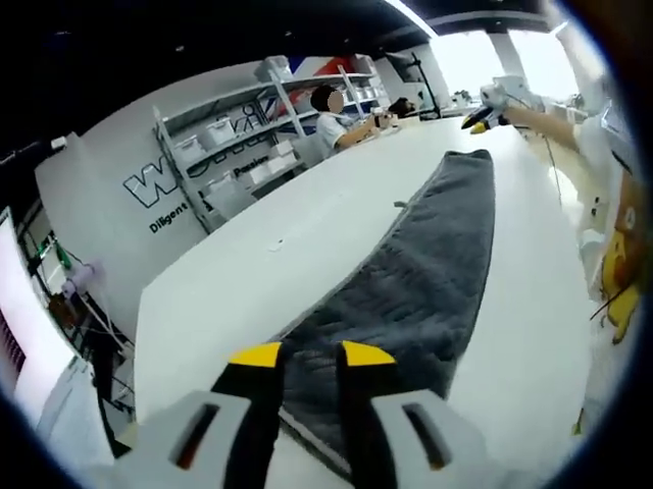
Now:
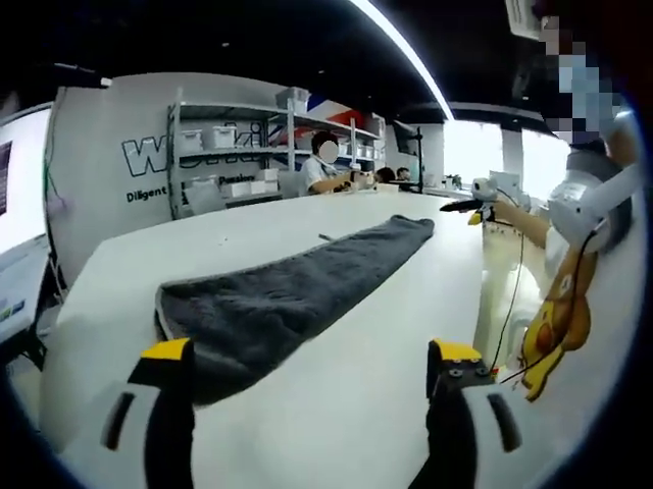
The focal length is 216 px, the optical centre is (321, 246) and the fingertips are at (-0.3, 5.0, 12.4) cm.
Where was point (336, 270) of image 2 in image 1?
[441, 249]
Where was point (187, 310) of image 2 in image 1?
[300, 376]
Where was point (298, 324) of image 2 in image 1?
[452, 351]
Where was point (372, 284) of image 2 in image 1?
[487, 256]
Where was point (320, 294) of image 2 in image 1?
[452, 296]
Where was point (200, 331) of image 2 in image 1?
[335, 405]
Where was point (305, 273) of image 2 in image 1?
[413, 267]
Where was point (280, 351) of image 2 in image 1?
[443, 392]
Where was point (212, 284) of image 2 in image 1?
[310, 323]
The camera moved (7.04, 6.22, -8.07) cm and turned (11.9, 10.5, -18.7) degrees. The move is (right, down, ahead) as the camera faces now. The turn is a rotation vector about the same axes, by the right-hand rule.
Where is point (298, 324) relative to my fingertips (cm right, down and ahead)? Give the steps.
Same point in image 1: (452, 351)
Lens distortion: too large to triangulate
Depth by eye ≈ 20.7 cm
Right of the camera ≈ -2.3 cm
Down from the camera ≈ 7.9 cm
Offset = (right, down, depth) - fingertips = (-2.3, 7.9, 20.7) - (-0.3, 5.0, 12.4) = (-2.0, 2.9, 8.3) cm
Is that point where the fingertips would close? no
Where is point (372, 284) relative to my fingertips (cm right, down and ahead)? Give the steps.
Same point in image 1: (487, 256)
Lens distortion: too large to triangulate
Depth by eye ≈ 31.8 cm
Right of the camera ≈ 7.9 cm
Down from the camera ≈ 5.9 cm
Offset = (right, down, depth) - fingertips = (7.9, 5.9, 31.8) - (-0.3, 5.0, 12.4) = (8.2, 0.9, 19.4) cm
Is that point where the fingertips would close? no
